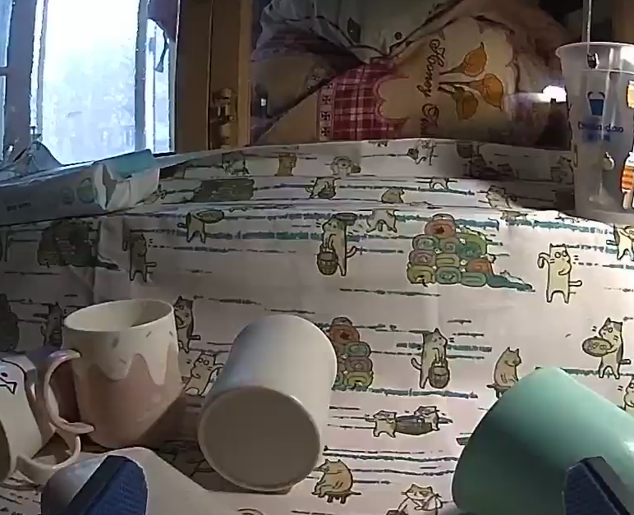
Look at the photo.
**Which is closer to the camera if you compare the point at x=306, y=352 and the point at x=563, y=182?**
point at x=306, y=352

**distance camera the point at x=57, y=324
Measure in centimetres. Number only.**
48.9

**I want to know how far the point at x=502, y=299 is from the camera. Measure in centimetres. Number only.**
41.2

